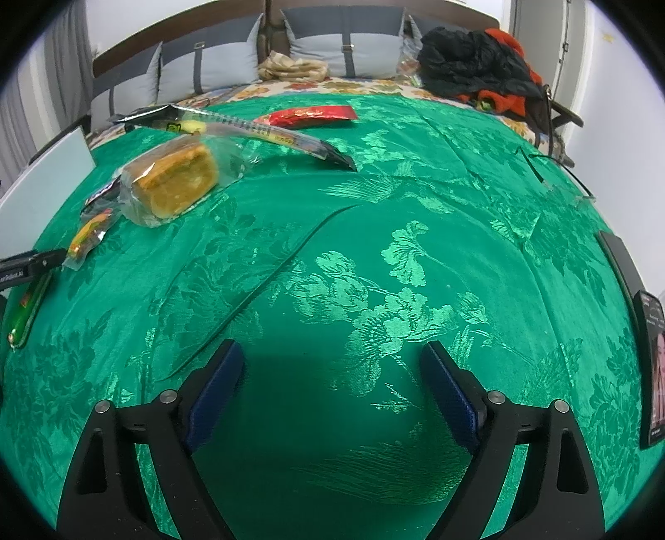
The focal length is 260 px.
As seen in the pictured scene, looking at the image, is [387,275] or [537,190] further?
[537,190]

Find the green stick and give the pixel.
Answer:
(29, 308)

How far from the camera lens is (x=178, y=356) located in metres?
0.117

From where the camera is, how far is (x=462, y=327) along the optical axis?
128mm

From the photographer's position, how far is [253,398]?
0.353 feet

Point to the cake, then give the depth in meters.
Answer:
(175,179), 0.170 meters

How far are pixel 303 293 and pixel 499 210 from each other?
19.0cm

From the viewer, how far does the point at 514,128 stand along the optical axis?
669 mm

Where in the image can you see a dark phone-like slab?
(647, 366)

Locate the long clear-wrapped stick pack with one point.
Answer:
[249, 129]

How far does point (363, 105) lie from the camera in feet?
1.204

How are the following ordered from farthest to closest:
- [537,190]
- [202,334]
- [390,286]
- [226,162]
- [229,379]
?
[537,190] > [226,162] > [390,286] > [202,334] > [229,379]

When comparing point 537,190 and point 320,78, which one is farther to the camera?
point 320,78

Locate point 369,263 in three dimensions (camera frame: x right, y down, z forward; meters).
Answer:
(0.024, -0.007, 0.156)

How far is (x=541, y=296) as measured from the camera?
0.137 metres

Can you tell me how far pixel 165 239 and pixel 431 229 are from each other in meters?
0.204

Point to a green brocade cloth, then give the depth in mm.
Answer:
[374, 233], 171 mm

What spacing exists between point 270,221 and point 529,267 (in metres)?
0.200

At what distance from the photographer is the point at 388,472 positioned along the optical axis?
0.086 m

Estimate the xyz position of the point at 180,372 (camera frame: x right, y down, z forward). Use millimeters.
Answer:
(-78, 51, 111)

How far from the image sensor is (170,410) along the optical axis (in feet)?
0.200
